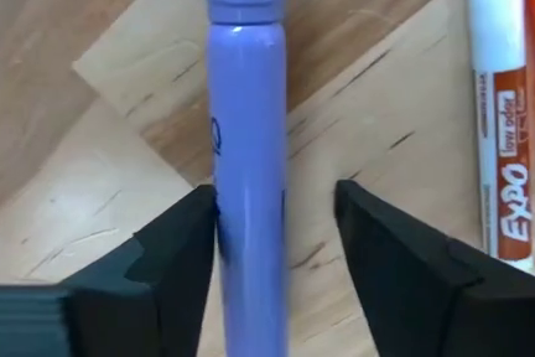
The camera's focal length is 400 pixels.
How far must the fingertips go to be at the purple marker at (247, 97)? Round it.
Roughly 2 in
